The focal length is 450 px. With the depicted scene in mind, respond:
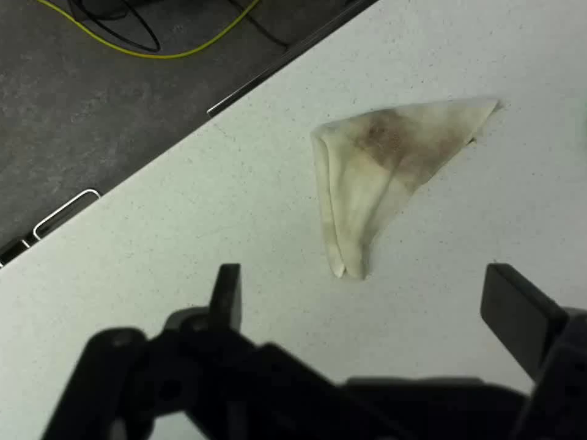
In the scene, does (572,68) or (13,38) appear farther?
(13,38)

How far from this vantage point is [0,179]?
134.2 cm

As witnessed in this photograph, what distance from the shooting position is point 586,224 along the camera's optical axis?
0.594 metres

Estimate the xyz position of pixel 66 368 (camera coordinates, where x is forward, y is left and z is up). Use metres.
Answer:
(0.550, 0.285, -0.186)

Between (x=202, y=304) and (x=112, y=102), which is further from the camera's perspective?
(x=112, y=102)

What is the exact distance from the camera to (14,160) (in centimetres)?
133.4

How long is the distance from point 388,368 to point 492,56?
1.342ft

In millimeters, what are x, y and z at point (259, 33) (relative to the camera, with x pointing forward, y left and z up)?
(1367, 105, 569)

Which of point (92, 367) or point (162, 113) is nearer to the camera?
point (92, 367)

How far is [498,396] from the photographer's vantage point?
9.4cm

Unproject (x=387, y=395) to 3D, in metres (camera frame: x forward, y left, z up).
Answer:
(0.093, -0.019, -0.036)

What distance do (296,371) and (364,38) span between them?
462 millimetres

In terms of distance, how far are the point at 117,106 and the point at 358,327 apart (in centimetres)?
108.8

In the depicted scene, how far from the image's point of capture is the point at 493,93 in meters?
0.525

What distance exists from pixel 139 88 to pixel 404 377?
3.707 feet

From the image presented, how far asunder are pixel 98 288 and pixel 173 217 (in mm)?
128

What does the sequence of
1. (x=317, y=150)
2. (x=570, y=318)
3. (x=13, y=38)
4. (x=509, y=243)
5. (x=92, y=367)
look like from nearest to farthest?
1. (x=92, y=367)
2. (x=570, y=318)
3. (x=317, y=150)
4. (x=509, y=243)
5. (x=13, y=38)

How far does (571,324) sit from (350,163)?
1.303 feet

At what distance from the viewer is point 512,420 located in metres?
0.086

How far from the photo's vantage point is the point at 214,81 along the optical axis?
137.3 centimetres

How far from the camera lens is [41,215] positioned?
1.389 m

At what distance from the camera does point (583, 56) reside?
0.528 metres

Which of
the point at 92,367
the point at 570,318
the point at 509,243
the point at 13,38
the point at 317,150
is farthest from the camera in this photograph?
the point at 13,38
